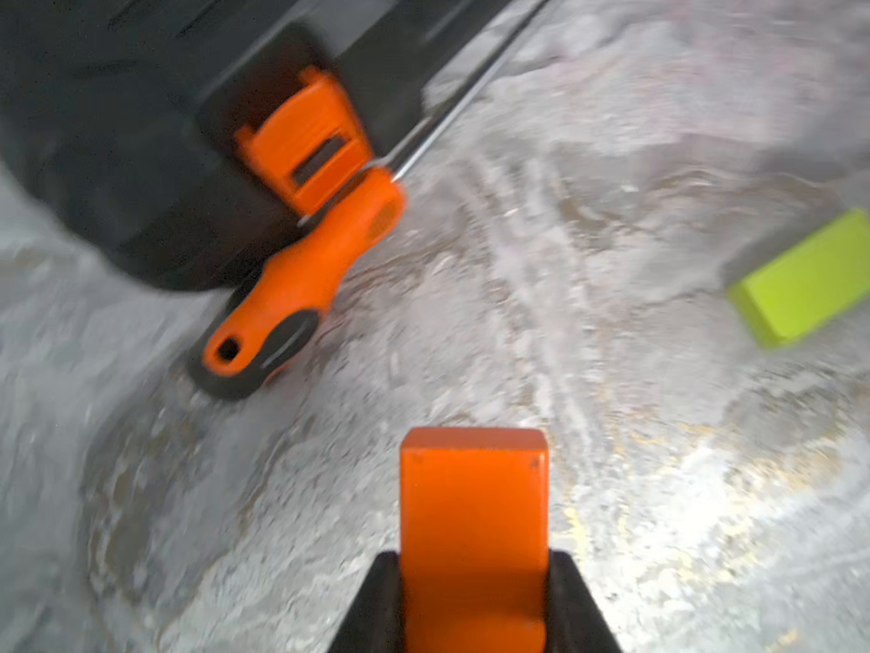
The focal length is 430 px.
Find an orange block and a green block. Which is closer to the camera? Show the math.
Orange block: at (476, 557), depth ≈ 8.1 cm
Green block: at (843, 261), depth ≈ 17.6 cm
Compare the depths: 8.1 < 17.6
Closer: orange block
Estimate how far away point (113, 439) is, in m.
0.19
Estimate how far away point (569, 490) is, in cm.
18.1
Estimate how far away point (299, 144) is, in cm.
14.3
